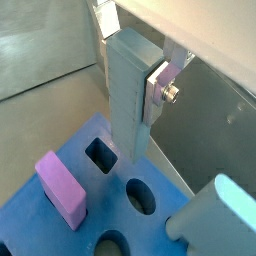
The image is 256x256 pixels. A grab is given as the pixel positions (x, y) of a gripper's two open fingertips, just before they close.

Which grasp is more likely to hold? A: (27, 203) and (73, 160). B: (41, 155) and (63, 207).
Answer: A

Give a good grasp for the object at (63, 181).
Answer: [[46, 215], [78, 177]]

